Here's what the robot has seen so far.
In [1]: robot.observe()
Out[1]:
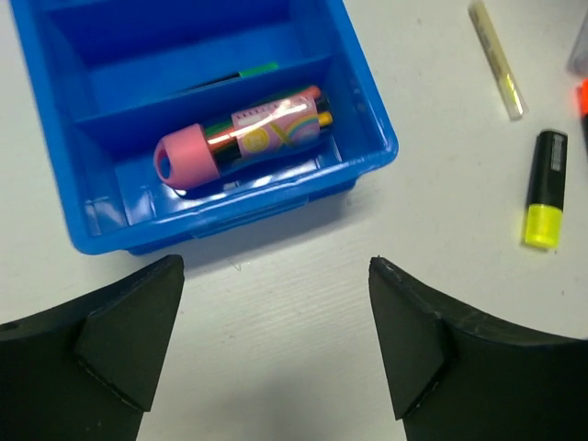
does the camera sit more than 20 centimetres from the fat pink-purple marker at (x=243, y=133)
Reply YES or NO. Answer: YES.
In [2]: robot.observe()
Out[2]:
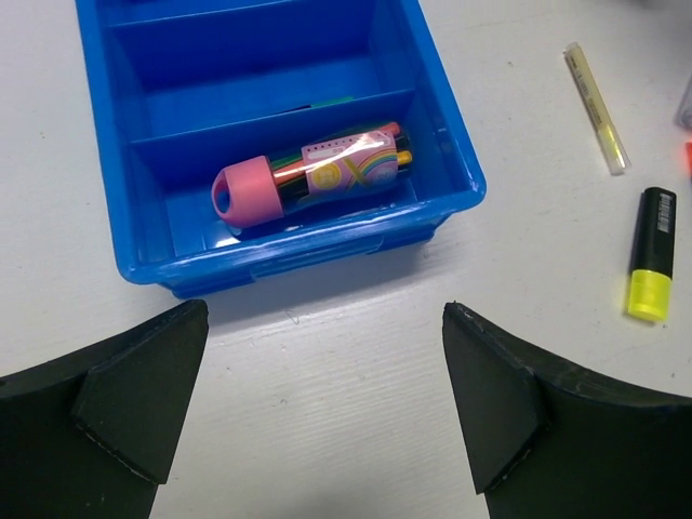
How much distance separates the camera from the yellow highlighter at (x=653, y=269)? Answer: 30.7 centimetres.
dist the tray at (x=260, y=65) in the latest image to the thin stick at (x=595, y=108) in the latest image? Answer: 27.4 centimetres.
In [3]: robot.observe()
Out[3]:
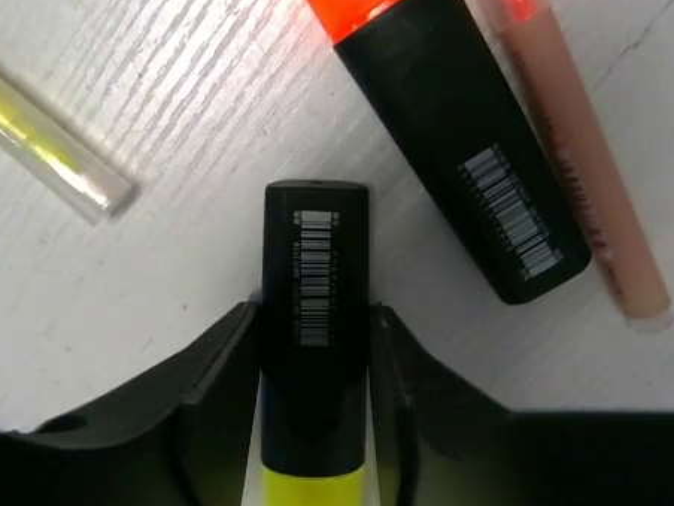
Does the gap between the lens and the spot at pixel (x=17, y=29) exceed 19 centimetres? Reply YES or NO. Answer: NO.
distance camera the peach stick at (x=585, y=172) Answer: 13.1 centimetres.
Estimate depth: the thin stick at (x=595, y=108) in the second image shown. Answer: 34.6 centimetres.
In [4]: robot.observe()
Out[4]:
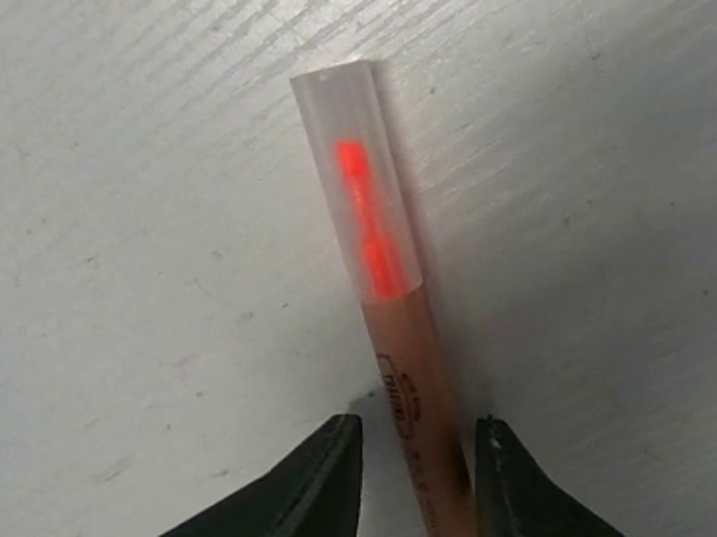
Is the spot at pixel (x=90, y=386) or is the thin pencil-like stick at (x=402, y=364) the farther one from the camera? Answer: The spot at pixel (x=90, y=386).
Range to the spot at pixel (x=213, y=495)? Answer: 16.4 centimetres.
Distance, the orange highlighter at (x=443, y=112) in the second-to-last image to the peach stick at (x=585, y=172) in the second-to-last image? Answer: 3.7 centimetres.
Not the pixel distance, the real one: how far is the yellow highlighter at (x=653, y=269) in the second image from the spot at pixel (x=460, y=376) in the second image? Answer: 26.7 centimetres.
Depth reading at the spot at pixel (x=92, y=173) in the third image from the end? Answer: 30.4 centimetres.
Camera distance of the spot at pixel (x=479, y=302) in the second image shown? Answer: 30.6 centimetres.
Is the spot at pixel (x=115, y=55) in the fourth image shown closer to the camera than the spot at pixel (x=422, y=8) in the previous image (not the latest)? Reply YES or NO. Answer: NO.
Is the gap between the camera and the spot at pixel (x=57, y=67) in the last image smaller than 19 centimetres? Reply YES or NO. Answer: YES.
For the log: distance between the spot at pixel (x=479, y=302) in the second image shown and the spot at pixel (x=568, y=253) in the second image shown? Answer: 8.2 centimetres.
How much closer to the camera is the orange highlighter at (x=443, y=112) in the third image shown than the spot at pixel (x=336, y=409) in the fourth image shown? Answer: 3.0 centimetres.
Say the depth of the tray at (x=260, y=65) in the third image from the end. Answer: 32.7 centimetres.
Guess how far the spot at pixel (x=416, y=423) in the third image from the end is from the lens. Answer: 28.4 centimetres.
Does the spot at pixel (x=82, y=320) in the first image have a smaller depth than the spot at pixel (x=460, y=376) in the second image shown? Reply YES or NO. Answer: YES.
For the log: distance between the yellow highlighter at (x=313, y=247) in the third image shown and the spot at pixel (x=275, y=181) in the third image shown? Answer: 1.9 centimetres.
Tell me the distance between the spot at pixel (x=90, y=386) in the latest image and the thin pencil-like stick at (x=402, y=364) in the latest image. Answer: 6.7 centimetres.
